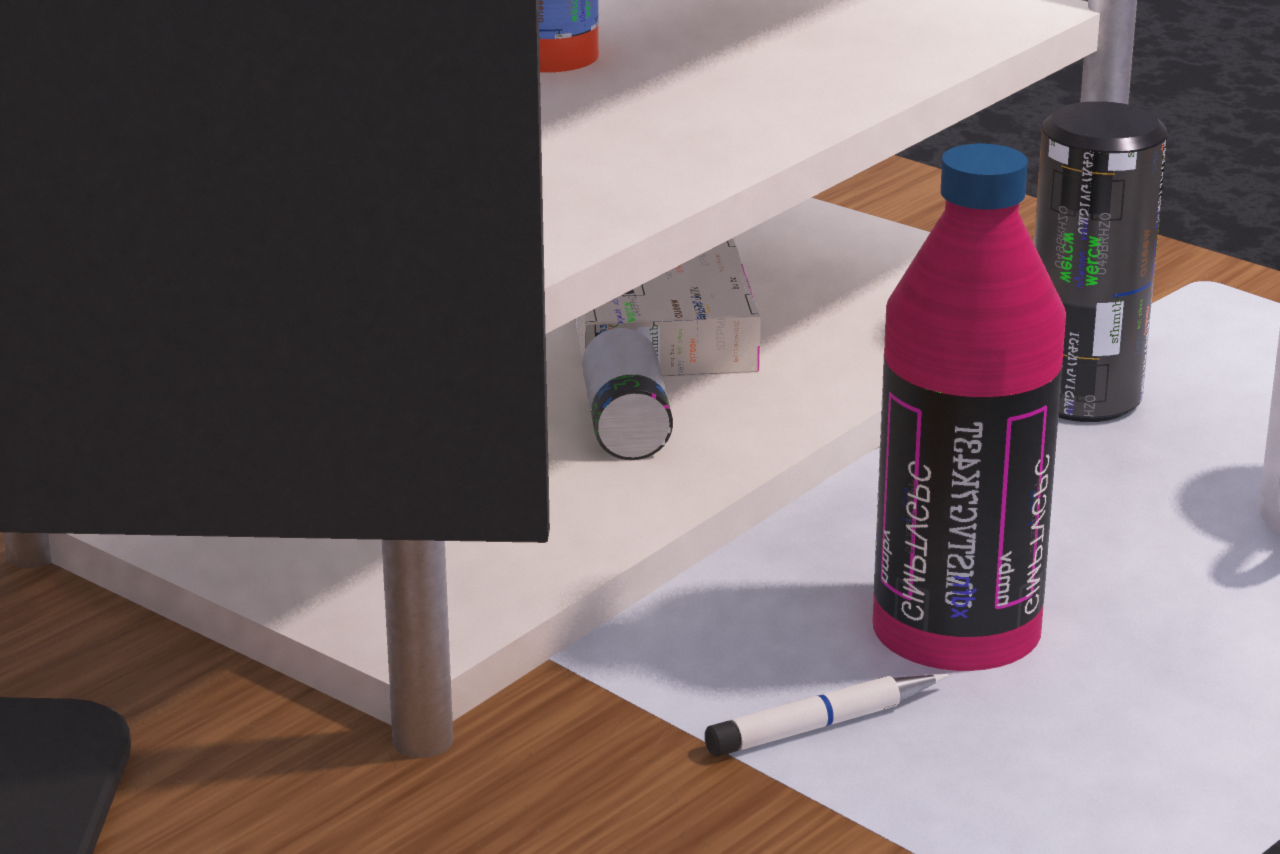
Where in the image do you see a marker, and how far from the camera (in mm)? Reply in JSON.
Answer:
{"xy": [813, 713], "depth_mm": 958}

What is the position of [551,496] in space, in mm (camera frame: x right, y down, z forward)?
(-36, 28, 1085)

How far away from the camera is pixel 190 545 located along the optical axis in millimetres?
1051

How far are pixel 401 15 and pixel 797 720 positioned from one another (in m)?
0.326

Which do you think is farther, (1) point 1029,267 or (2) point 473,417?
(1) point 1029,267

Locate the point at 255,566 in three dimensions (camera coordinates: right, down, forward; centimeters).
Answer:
(-15.0, 5.4, 103.6)

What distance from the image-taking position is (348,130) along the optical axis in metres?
0.768

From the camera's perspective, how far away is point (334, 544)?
1.051 metres

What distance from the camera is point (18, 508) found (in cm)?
83.1

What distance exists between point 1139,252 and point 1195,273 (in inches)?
7.52

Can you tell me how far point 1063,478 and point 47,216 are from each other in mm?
505

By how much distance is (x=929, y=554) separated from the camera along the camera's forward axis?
38.62 inches

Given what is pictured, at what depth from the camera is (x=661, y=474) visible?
43.39 inches

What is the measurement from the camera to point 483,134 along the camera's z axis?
76.7cm

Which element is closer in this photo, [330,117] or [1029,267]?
[330,117]

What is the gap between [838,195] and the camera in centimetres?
141.7

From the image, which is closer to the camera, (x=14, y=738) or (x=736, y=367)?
(x=14, y=738)

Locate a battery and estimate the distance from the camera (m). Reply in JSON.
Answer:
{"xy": [626, 394], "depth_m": 1.098}

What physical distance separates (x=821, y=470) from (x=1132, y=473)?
0.134 metres
